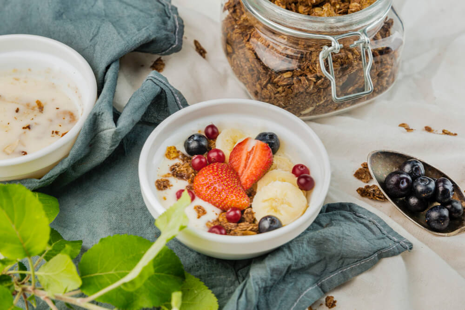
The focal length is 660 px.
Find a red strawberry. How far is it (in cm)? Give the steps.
Pixel: (221, 187)
Edges: (198, 172), (249, 205)
Size in pixels = √((249 − 198)² + (205 − 172)²) = 61 px
Actual size ≈ 3.9 cm
Depth = focal length × actual size / size in pixels = 660 × 3.9 / 61 = 42.2 cm
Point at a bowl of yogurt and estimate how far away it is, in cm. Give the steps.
Pixel: (250, 191)
Edges: (140, 160), (327, 191)
Size in pixels = √((327 − 140)² + (191 − 160)²) = 190 px
Actual size ≈ 12.5 cm
Depth = focal length × actual size / size in pixels = 660 × 12.5 / 190 = 43.4 cm
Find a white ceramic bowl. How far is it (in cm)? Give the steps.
Pixel: (239, 115)
Edges: (141, 152), (328, 185)
Size in pixels = √((328 − 141)² + (185 − 152)²) = 190 px
Actual size ≈ 12.9 cm
Depth = focal length × actual size / size in pixels = 660 × 12.9 / 190 = 44.8 cm
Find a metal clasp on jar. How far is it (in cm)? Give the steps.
Pixel: (365, 64)
Edges: (346, 101), (348, 33)
Size in pixels = √((348 − 346)² + (101 − 33)²) = 68 px
Actual size ≈ 4.7 cm
Depth = focal length × actual size / size in pixels = 660 × 4.7 / 68 = 45.6 cm
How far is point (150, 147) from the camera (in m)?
0.441
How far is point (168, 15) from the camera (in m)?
0.530
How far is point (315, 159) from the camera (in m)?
0.450
